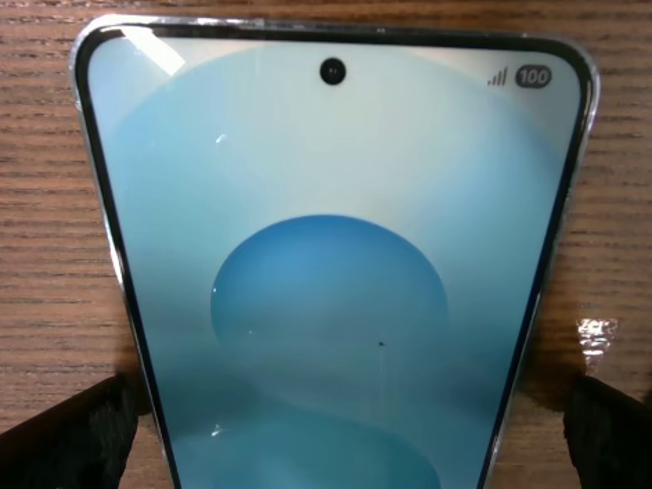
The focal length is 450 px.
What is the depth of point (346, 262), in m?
0.077
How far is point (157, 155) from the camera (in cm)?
6.8
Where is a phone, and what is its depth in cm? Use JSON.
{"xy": [334, 162], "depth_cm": 6.9}
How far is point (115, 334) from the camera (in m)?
0.090
